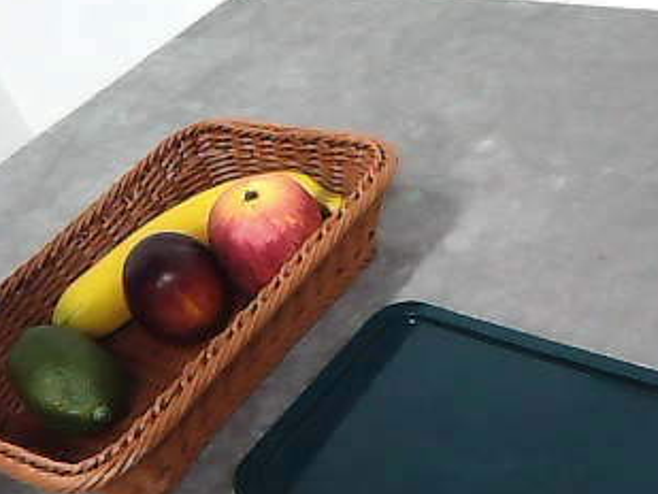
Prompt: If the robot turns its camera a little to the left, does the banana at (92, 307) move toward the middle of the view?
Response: yes

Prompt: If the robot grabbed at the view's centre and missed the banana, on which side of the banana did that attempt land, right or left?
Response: right

